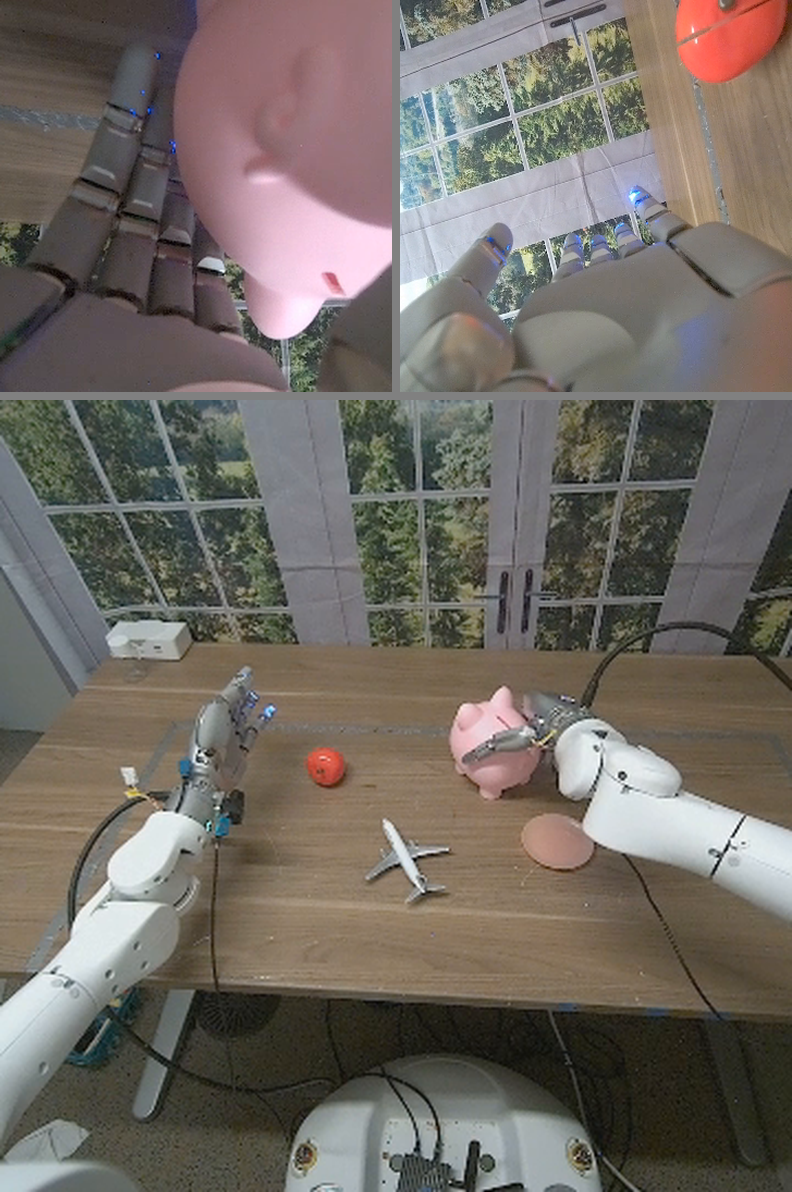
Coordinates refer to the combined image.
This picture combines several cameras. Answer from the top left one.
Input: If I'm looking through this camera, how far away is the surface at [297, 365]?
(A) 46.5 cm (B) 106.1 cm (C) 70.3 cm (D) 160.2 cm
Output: A
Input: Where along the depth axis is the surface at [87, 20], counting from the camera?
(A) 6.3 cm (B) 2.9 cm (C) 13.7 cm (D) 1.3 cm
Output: C
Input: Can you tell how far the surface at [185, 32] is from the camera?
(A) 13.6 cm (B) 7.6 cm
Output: A
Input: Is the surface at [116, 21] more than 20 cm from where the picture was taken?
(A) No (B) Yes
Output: A
